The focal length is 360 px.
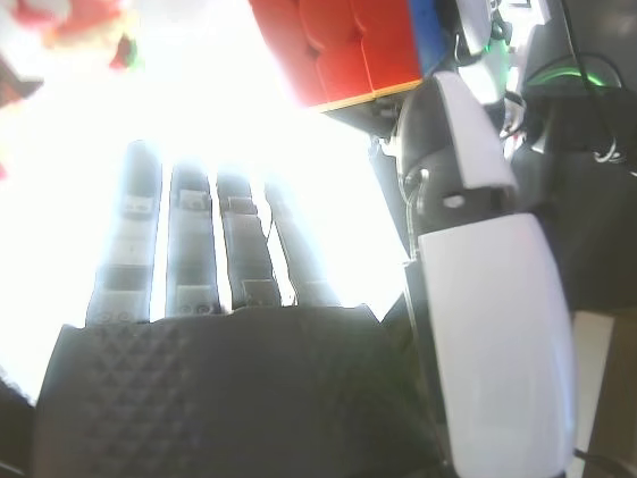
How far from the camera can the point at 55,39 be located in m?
0.205

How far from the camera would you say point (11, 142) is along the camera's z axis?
152 millimetres

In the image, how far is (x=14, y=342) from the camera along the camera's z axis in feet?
1.005

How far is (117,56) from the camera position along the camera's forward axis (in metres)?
0.233

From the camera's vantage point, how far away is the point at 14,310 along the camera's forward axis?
0.305 metres

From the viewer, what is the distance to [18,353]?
1.012 ft

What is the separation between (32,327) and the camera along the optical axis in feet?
1.037

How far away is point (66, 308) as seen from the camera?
1.104 ft

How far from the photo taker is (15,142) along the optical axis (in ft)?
0.506
